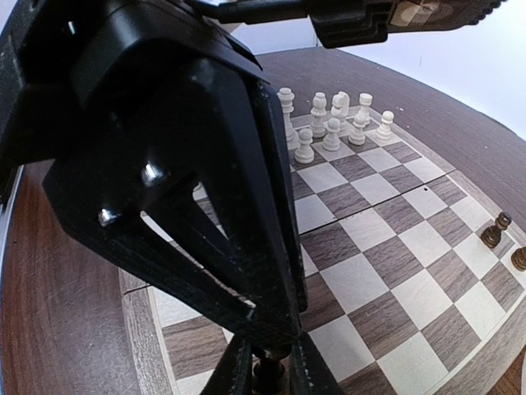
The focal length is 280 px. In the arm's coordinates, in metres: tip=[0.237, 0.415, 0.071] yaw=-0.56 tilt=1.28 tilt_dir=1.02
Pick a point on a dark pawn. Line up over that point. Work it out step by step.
Dark pawn: at (491, 236)
Spot straight below the gripper: (271, 344)
Offset right in the image ≈ 0.158 m
Offset up in the image ≈ 0.062 m
Image right, in the arm's axes = (cos(yaw), sin(yaw)) = (cos(-0.56), sin(-0.56)) = (0.847, -0.531)
Image up, in the arm's axes = (-sin(yaw), cos(yaw)) = (0.531, 0.847)
Move = offset right × image right + offset up × image up = 0.158 × (0.847, -0.531) + 0.062 × (0.531, 0.847) = (0.167, -0.031) m
Target = tip + move = (0.237, 0.415) + (0.167, -0.031) = (0.404, 0.384) m
Length of the move = √(0.167² + (-0.031)²) = 0.170 m
Lined up before the move (within 0.02 m)? 0.170 ≥ 0.02, so no
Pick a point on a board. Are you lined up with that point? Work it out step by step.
Board: at (409, 295)
Spot straight below the gripper: (271, 344)
Offset right in the image ≈ 0.078 m
Offset up in the image ≈ 0.032 m
Image right, in the arm's axes = (cos(yaw), sin(yaw)) = (cos(-0.56), sin(-0.56)) = (0.847, -0.531)
Image up, in the arm's axes = (-sin(yaw), cos(yaw)) = (0.531, 0.847)
Move = offset right × image right + offset up × image up = 0.078 × (0.847, -0.531) + 0.032 × (0.531, 0.847) = (0.083, -0.014) m
Target = tip + move = (0.237, 0.415) + (0.083, -0.014) = (0.320, 0.401) m
Length of the move = √(0.083² + (-0.014)²) = 0.084 m
Lined up (within 0.02 m)? 0.084 ≥ 0.02, so no
